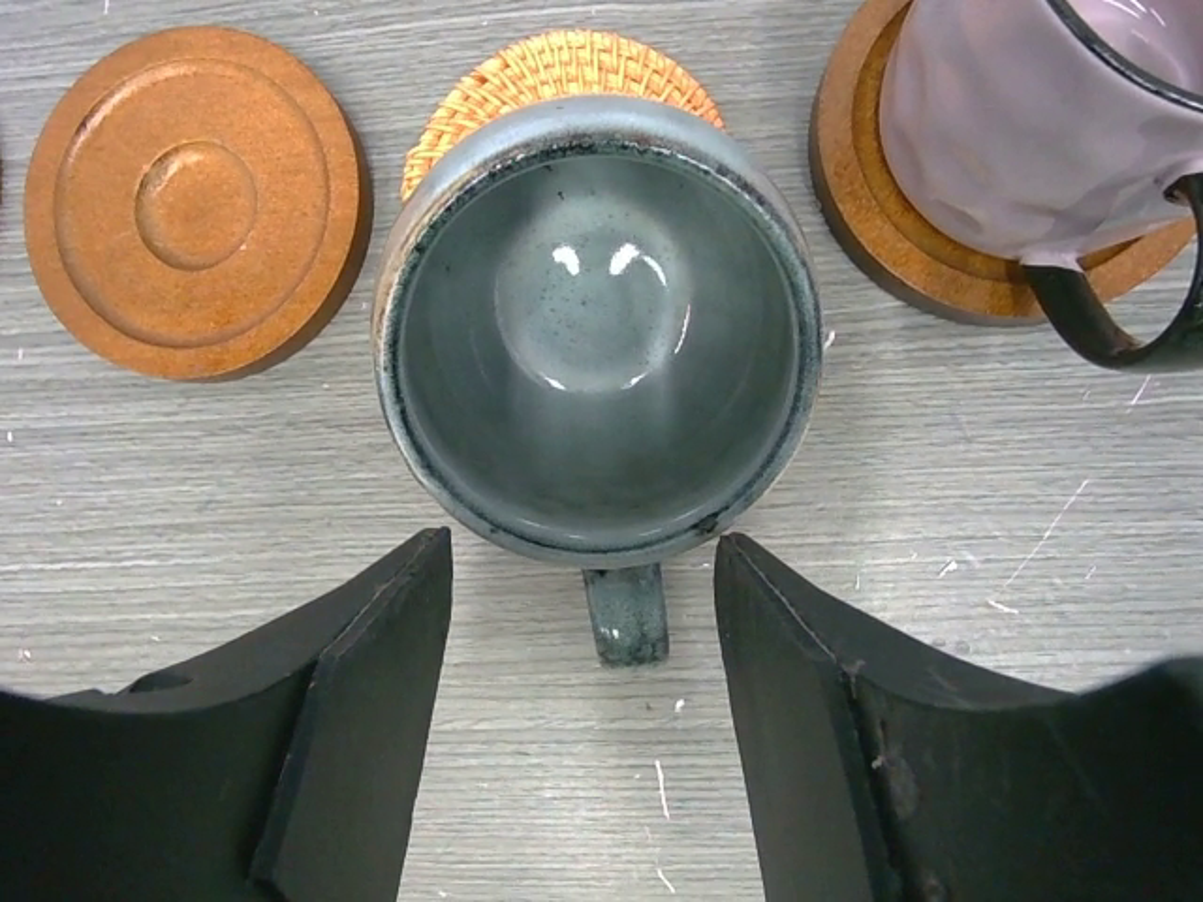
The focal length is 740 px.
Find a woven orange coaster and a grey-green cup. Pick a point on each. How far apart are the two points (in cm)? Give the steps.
Woven orange coaster: pixel (564, 66), depth: about 21.9 cm
Grey-green cup: pixel (598, 348), depth: about 16.1 cm
Offset across the image: about 9.4 cm
Depth offset = 21.9 - 16.1 = 5.8 cm
Straight-line distance = sqrt(offset across the image^2 + depth offset^2) = sqrt(9.4^2 + 5.8^2) = 11.0 cm
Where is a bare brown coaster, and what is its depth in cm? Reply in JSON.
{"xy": [196, 198], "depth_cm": 23.1}
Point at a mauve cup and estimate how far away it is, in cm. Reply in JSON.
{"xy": [1025, 132], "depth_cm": 14.3}
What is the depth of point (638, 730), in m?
0.22
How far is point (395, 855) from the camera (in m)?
0.11
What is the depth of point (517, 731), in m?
0.22
